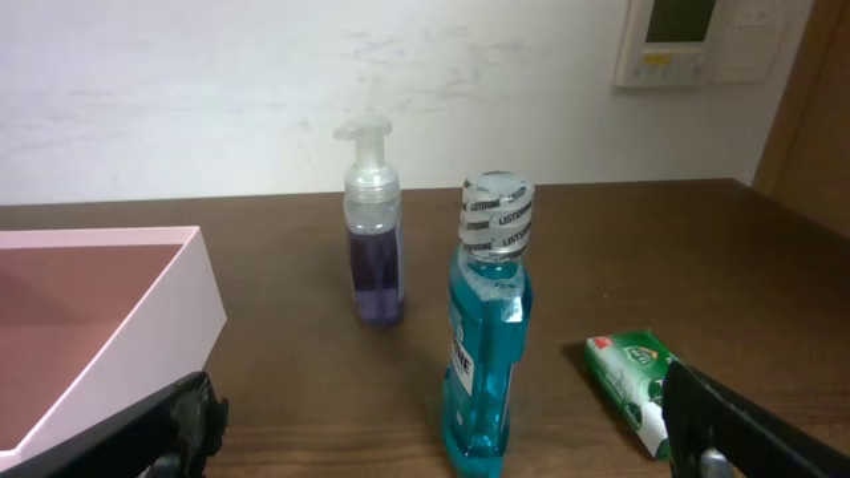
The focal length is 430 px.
If the blue mouthwash bottle seen at (492, 286) were moved to the other side of the green packet seen at (630, 357), which way would it travel in the picture, right or left?
A) left
B) right
B)
Would you need to add to the green packet seen at (630, 357)'s x-coordinate to reach the centre's x?
A) no
B) yes
A)
